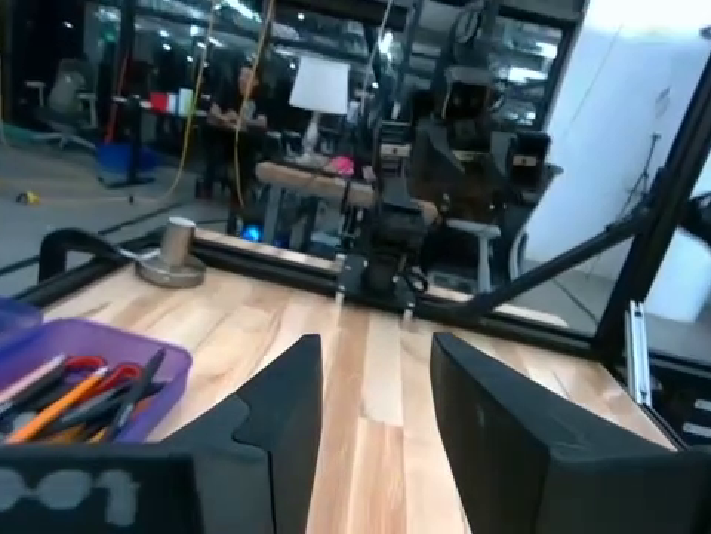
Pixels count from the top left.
### Depth to the spot at pixel (x=615, y=196), please. Use centimetres.
about 407 centimetres

### Measure the straight-line distance from the spot at pixel (x=249, y=352) to the spot at pixel (x=597, y=42). Use centimetres.
about 435 centimetres

### What's the 3D distance the spot at pixel (x=354, y=340) to the spot at pixel (x=323, y=488)? Use centimetres.
about 27 centimetres

### For this image, determine the depth of the spot at pixel (x=354, y=340). Use centimetres.
about 62 centimetres

